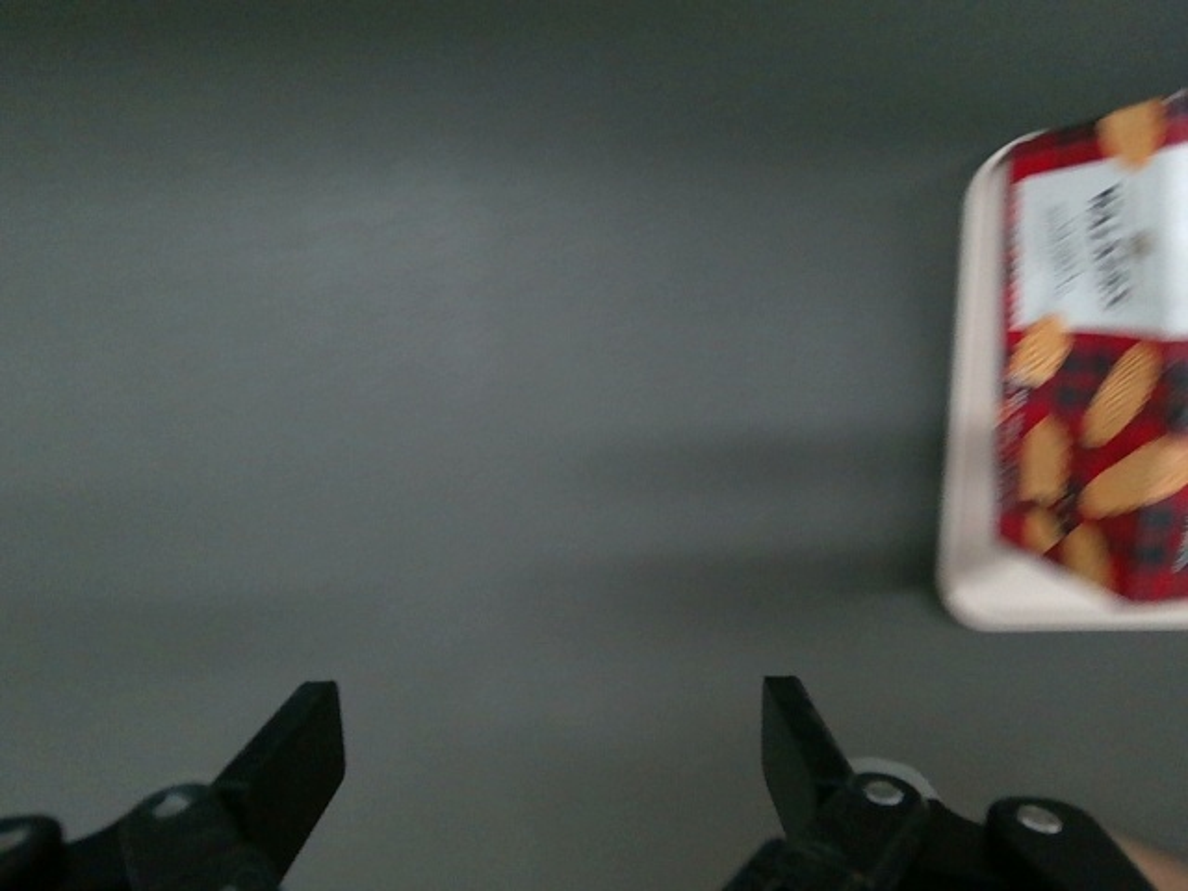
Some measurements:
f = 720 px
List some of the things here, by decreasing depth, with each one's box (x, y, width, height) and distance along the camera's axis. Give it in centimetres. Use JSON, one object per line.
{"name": "white tray", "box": [937, 143, 251, 488], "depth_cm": 40.6}
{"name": "red shortbread cookie package", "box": [997, 93, 191, 508], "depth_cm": 31.7}

